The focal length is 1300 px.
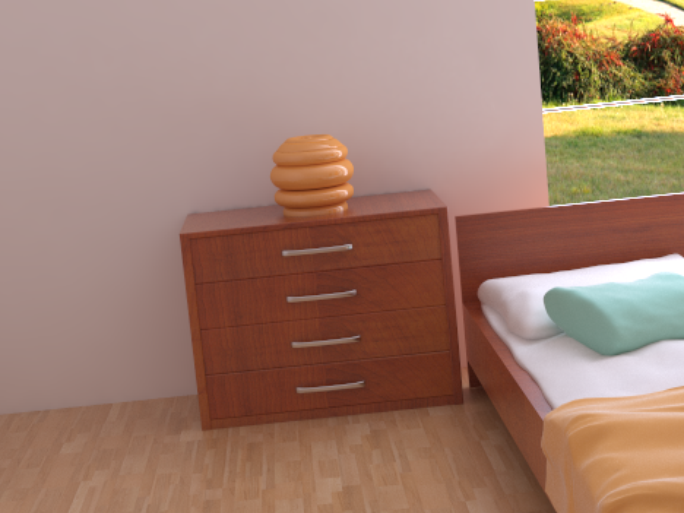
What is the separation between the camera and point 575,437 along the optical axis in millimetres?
2675

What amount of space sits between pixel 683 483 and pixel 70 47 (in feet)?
8.54

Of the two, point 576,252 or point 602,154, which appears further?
point 602,154

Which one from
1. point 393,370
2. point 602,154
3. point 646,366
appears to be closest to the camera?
point 646,366

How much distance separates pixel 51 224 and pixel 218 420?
89 centimetres

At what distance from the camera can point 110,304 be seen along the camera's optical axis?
14.2 feet

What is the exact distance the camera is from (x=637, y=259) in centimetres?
415

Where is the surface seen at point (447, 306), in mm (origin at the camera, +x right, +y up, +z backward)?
(323, -151, -3984)

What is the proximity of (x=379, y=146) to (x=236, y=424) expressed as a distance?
3.38ft

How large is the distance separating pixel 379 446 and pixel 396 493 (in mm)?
376

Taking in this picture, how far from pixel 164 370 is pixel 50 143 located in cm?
85

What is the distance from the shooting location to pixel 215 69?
13.9 feet

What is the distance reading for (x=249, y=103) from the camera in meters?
4.25

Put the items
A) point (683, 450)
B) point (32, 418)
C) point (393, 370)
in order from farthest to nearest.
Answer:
point (32, 418) > point (393, 370) > point (683, 450)

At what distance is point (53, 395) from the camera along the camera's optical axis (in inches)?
173

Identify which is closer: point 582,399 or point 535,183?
point 582,399

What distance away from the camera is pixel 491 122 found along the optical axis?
169 inches

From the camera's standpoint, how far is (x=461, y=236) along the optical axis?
4111 millimetres

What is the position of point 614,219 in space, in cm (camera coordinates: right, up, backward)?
(86, 12, -413)

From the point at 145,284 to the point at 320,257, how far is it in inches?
28.4

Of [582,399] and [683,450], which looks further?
[582,399]

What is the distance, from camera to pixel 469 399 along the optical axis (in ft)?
13.4

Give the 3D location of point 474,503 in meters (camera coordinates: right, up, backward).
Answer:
(0.33, -0.61, -3.24)
